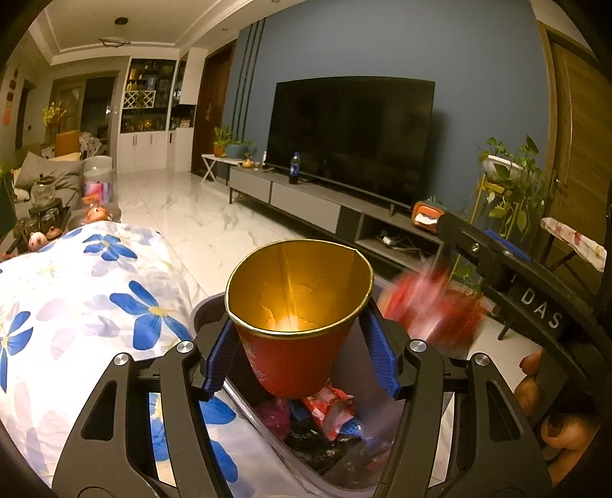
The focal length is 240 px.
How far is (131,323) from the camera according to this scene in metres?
0.154

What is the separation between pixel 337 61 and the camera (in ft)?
4.923

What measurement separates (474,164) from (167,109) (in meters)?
4.965

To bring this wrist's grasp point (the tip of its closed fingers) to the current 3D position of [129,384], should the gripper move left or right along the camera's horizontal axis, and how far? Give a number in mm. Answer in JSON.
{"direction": "left", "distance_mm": 54}

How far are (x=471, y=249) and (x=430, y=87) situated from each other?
4.665 feet

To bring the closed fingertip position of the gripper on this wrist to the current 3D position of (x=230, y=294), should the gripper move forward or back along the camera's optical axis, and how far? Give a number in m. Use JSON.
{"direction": "back", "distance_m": 0.033}

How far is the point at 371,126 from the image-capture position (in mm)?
1344

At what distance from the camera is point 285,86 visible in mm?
1731

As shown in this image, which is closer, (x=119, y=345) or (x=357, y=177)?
(x=119, y=345)

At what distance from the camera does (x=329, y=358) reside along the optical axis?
0.335 ft

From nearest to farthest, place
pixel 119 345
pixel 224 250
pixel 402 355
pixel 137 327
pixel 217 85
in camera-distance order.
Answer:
pixel 402 355 → pixel 119 345 → pixel 137 327 → pixel 224 250 → pixel 217 85

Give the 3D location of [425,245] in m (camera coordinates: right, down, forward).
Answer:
(0.727, 0.008, 1.270)

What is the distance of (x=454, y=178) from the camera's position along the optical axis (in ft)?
3.948

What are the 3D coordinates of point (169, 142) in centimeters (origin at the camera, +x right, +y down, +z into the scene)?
(-263.1, -199.3, 369.9)

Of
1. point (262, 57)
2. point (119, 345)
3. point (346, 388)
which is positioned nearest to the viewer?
point (119, 345)

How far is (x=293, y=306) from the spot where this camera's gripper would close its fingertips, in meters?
0.010

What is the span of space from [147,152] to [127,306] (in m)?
4.869

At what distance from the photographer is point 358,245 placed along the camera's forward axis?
4.339ft

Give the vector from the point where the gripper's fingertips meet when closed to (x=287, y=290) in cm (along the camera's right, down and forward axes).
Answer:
(-1.0, -0.7, 0.5)

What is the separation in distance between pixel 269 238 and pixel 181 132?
3341 mm

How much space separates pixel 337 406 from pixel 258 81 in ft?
9.592

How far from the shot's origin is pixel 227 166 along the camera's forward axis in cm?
275.7

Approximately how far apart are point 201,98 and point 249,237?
3355mm

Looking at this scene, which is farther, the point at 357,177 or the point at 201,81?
the point at 201,81

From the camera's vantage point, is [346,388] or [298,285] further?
[346,388]

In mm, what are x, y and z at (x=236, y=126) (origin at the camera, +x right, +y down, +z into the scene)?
(-867, -1509, 2639)

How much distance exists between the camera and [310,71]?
170.7cm
